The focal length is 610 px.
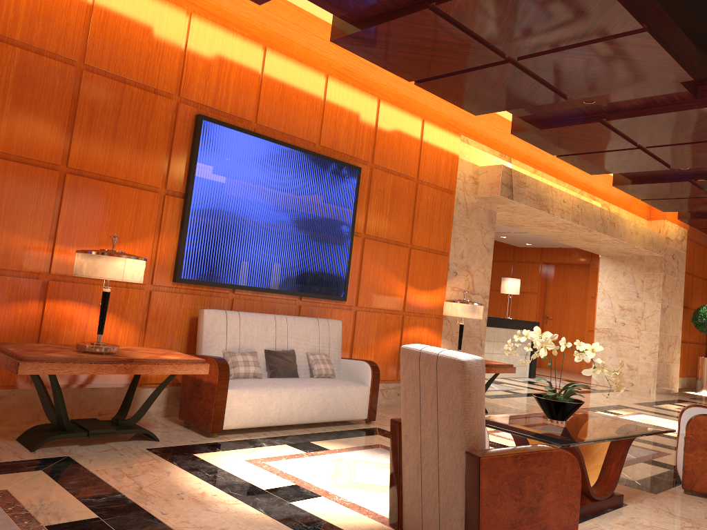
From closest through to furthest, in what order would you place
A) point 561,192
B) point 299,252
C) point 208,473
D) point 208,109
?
point 208,473 < point 208,109 < point 299,252 < point 561,192

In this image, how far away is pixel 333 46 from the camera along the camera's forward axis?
6.43 meters

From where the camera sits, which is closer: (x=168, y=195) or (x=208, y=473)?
(x=208, y=473)

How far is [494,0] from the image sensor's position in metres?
4.18

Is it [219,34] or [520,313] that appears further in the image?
[520,313]

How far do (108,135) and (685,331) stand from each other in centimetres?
1388

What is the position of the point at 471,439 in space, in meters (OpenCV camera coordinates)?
(0.49, 0.83, 2.56)

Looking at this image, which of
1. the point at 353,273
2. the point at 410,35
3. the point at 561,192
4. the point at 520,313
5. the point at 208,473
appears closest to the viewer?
the point at 208,473

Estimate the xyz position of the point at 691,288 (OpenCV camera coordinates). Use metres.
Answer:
(8.03, 1.15, 14.53)

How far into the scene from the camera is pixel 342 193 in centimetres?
643

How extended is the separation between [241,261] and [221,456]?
191 centimetres

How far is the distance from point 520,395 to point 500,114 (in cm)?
427

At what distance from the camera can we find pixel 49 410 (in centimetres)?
407

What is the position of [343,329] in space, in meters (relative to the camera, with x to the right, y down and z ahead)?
(-0.11, 0.95, 6.53)

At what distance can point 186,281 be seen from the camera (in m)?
5.17

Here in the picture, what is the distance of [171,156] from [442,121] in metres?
3.83

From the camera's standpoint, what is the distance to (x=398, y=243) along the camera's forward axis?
23.6 feet

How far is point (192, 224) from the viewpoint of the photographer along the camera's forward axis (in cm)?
521

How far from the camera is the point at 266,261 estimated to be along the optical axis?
575 centimetres

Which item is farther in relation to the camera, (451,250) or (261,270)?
(451,250)

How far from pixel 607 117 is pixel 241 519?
5312mm

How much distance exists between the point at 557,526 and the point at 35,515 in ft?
7.67

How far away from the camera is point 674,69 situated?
4.95 metres
